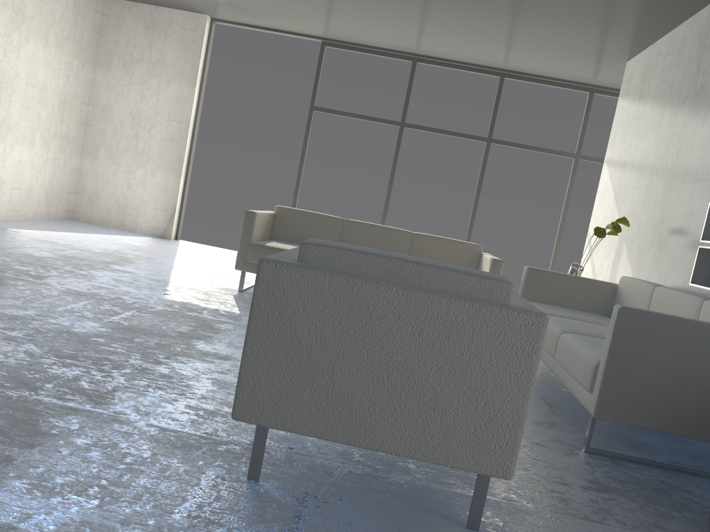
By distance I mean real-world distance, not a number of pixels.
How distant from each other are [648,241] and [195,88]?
4.88 metres

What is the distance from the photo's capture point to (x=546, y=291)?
13.3 ft

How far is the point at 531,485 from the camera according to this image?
1.96m

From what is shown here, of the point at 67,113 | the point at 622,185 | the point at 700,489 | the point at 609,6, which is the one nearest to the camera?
the point at 700,489

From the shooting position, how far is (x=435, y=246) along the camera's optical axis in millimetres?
4901

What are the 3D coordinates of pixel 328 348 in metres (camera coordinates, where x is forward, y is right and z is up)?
(1.58, -0.07, -0.21)

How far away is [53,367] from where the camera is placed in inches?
86.6

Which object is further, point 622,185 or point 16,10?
point 16,10

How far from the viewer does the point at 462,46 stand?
605 centimetres

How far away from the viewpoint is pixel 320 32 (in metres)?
6.51

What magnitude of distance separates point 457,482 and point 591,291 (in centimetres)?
253

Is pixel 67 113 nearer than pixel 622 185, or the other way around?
pixel 622 185

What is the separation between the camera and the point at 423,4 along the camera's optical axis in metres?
5.07

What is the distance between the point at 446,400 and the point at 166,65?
20.5 feet

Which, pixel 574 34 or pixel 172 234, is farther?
pixel 172 234

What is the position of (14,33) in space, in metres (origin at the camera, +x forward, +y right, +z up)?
(5.48, -3.04, 2.07)

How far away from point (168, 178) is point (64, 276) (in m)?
3.25

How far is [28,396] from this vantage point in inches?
75.0

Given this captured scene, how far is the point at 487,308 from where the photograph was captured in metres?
1.53

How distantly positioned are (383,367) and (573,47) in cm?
480

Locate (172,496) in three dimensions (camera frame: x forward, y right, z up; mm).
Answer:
(1483, -439, -556)

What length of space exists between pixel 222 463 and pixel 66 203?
19.7ft

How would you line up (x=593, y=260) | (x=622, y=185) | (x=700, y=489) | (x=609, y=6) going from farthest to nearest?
(x=593, y=260) > (x=622, y=185) > (x=609, y=6) > (x=700, y=489)
